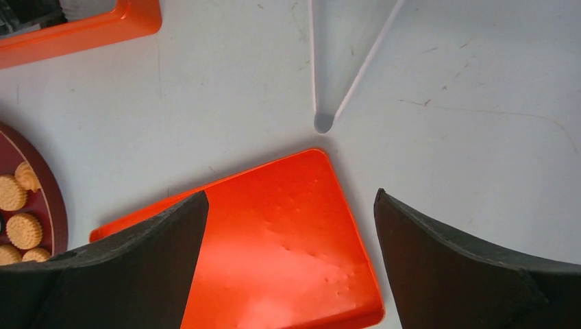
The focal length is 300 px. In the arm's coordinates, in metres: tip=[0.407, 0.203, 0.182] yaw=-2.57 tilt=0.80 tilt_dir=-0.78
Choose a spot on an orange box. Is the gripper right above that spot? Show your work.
Orange box: at (131, 22)
Going straight down, the gripper lands at: (324, 162)
Error right in the image: about -0.189 m
Error up in the image: about 0.139 m
Image right, in the arm's axes = (cos(yaw), sin(yaw)) = (cos(-2.57), sin(-2.57)) = (-0.841, -0.541)
Image up, in the arm's axes = (-sin(yaw), cos(yaw)) = (0.541, -0.841)
Move = error right * image right + error up * image up = -0.189 * (-0.841, -0.541) + 0.139 * (0.541, -0.841) = (0.234, -0.015) m
Goal = tip + move = (0.407, 0.203) + (0.234, -0.015) = (0.641, 0.188) m
Distance to move = sqrt(0.234^2 + (-0.015)^2) = 0.234 m
Lined up (within 0.02 m)? 0.234 >= 0.02, so no
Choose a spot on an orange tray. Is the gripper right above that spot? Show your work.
Orange tray: at (285, 275)
Going straight down, the gripper lands at: (324, 162)
Error right in the image: about -0.043 m
Error up in the image: about -0.132 m
Image right, in the arm's axes = (cos(yaw), sin(yaw)) = (cos(-2.57), sin(-2.57)) = (-0.841, -0.541)
Image up, in the arm's axes = (-sin(yaw), cos(yaw)) = (0.541, -0.841)
Move = error right * image right + error up * image up = -0.043 * (-0.841, -0.541) + (-0.132) * (0.541, -0.841) = (-0.035, 0.134) m
Goal = tip + move = (0.407, 0.203) + (-0.035, 0.134) = (0.372, 0.337) m
Distance to move = sqrt((-0.035)^2 + 0.134^2) = 0.138 m
Lined up (within 0.02 m)? 0.138 >= 0.02, so no
